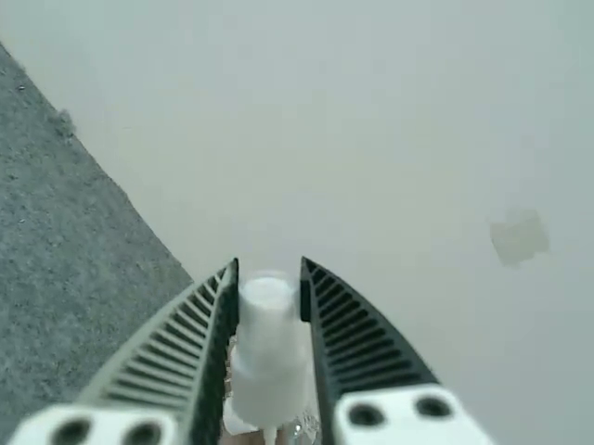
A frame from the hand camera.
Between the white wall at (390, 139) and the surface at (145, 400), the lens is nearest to the surface at (145, 400).
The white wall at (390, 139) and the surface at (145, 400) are 425 mm apart.
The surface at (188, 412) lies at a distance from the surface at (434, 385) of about 48 mm.
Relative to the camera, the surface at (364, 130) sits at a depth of 463 mm.
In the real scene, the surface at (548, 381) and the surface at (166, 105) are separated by 569 mm, point to point.
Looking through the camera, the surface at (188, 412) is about 79 mm away.
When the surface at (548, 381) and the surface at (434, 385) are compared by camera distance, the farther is the surface at (548, 381).
